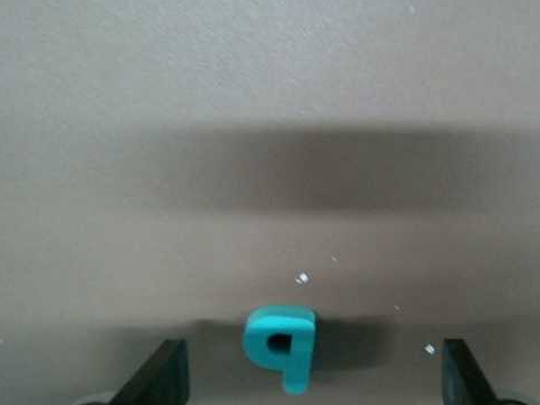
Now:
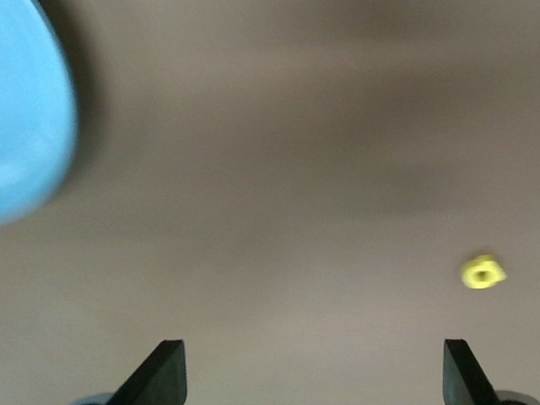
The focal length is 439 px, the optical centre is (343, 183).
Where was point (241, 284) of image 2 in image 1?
out of view
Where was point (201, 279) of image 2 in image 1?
out of view
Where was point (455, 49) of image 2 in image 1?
[161, 331]
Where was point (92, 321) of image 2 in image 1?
out of view
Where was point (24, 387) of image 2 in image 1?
out of view
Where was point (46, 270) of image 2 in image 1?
out of view
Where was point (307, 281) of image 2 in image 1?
out of view
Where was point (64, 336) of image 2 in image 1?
out of view
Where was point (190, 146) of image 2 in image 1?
out of view
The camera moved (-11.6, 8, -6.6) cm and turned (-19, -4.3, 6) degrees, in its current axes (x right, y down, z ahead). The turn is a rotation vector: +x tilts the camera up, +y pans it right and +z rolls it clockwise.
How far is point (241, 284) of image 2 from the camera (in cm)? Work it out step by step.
Match in image 1: out of view, so can't triangulate
Depth by eye ≈ 32.9 cm
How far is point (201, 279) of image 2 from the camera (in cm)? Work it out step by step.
Match in image 1: out of view, so can't triangulate
Depth by eye ≈ 32.6 cm
